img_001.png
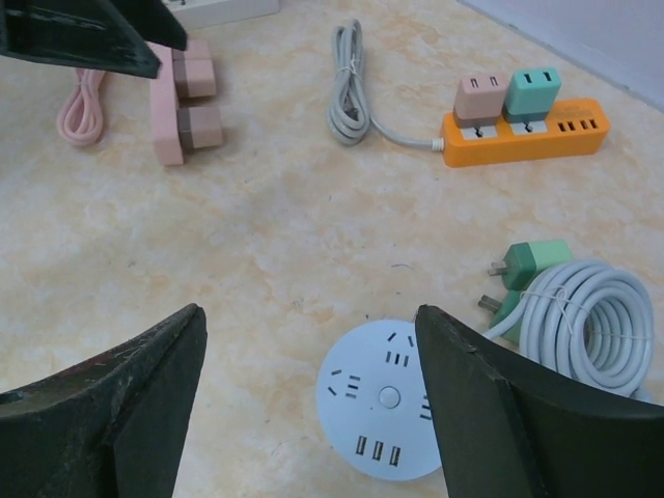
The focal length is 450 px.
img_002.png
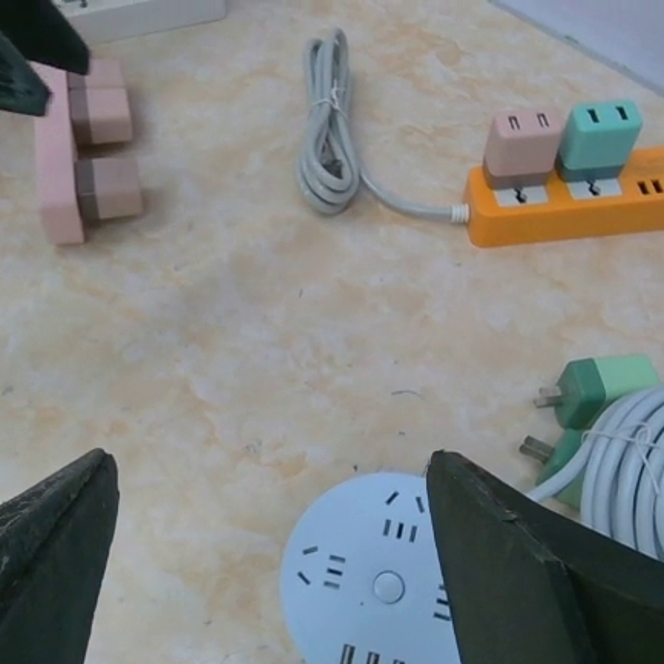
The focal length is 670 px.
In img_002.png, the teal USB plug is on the right.
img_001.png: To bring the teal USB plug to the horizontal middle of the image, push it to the left.
